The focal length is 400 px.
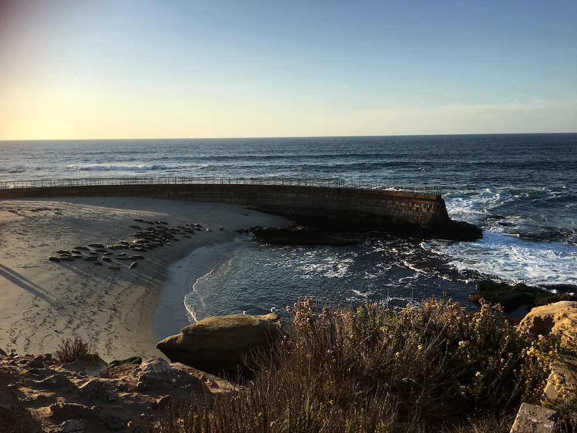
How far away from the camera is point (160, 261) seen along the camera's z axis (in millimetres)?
21062

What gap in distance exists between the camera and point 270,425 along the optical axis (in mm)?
3857

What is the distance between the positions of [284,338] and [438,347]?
2.38 meters

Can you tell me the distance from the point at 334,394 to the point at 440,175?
6145 cm

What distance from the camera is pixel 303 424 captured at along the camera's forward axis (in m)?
3.77

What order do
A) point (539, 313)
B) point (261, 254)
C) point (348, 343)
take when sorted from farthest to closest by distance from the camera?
point (261, 254) > point (539, 313) > point (348, 343)

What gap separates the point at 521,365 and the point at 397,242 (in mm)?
22151

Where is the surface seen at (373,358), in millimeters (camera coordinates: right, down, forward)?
(1176, 1965, 5566)

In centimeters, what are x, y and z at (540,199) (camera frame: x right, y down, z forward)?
(2523, -170, 4028)

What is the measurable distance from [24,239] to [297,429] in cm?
2414

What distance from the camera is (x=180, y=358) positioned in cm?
905

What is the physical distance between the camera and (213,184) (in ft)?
126

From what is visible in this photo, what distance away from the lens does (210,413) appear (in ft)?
14.8

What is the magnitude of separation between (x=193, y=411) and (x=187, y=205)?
33.6 m

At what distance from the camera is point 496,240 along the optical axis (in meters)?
26.5

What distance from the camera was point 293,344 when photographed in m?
6.12

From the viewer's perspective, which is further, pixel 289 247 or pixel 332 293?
pixel 289 247

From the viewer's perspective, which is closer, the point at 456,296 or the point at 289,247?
the point at 456,296

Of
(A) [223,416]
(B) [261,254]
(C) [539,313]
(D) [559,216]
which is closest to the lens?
(A) [223,416]

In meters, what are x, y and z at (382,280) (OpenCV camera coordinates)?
(4.58, 3.10, 19.58)

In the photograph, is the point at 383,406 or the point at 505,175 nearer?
the point at 383,406

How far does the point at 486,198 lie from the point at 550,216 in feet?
29.4

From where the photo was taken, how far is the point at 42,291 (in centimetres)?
1552
